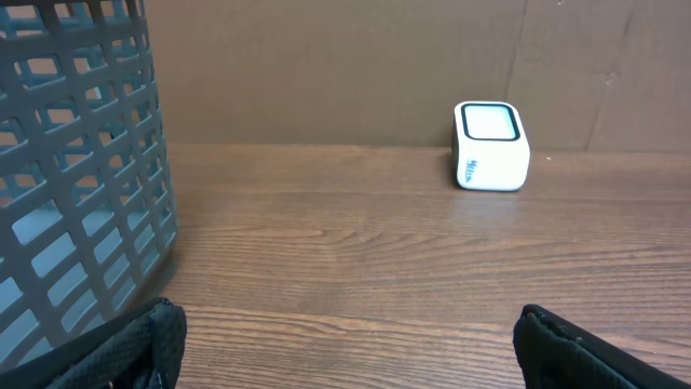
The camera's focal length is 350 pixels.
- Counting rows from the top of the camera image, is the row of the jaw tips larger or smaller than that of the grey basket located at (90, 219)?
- larger
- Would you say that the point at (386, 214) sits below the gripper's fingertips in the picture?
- no
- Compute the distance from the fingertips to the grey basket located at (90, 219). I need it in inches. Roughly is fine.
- 9 inches
